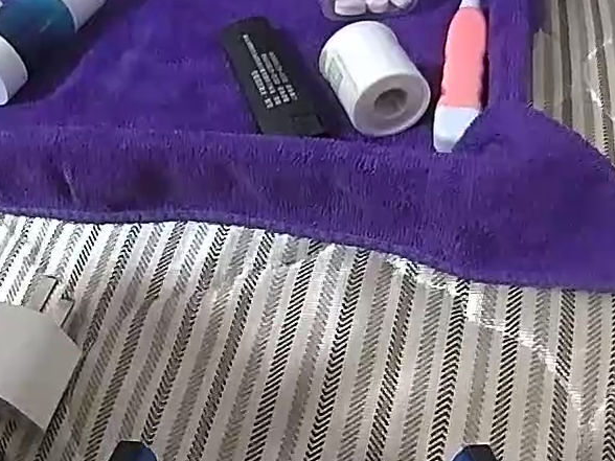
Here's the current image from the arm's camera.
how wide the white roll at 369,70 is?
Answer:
2.6 centimeters
